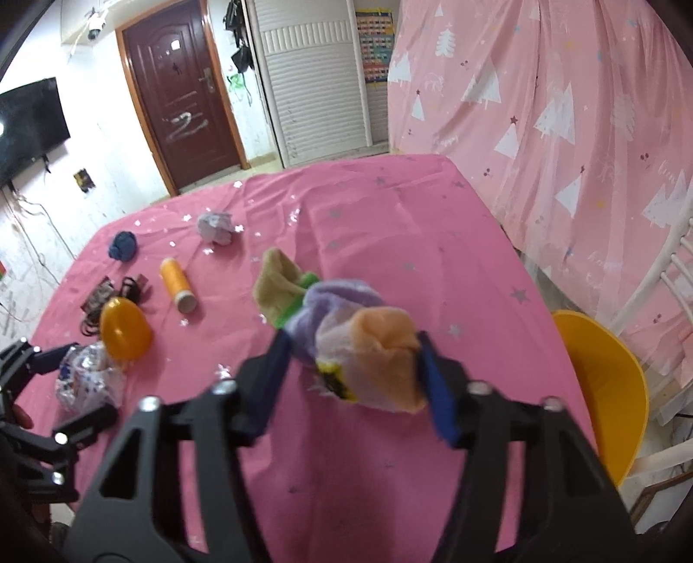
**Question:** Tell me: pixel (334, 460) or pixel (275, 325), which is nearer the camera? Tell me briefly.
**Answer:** Pixel (334, 460), it seems.

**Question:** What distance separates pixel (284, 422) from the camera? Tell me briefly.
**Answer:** Approximately 104mm.

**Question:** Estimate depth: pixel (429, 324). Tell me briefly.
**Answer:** I'd say 134mm.

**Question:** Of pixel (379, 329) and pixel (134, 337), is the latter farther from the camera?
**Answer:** Yep

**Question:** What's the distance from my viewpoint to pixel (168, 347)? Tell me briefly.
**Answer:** 138mm, roughly.

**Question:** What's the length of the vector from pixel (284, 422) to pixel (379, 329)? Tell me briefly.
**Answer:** Around 63mm, point to point.

